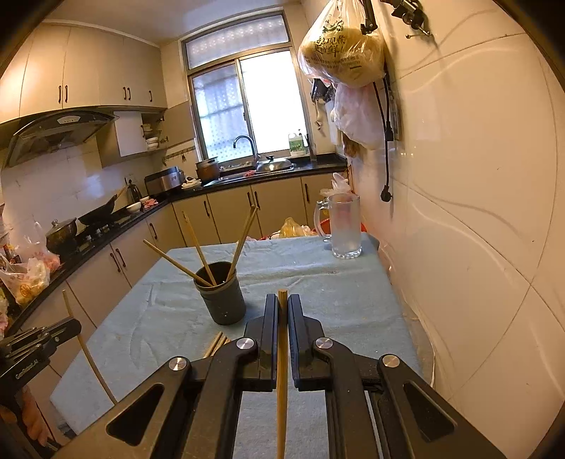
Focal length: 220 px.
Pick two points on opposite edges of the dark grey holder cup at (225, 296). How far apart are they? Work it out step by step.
Actual size: about 12.4 cm
Edge pixels: (209, 265), (238, 321)
Size in the image = sqrt((238 - 209)^2 + (321 - 265)^2) = 63 px
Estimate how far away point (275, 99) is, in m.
1.78
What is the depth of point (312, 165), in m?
1.56
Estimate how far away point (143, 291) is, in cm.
53.8
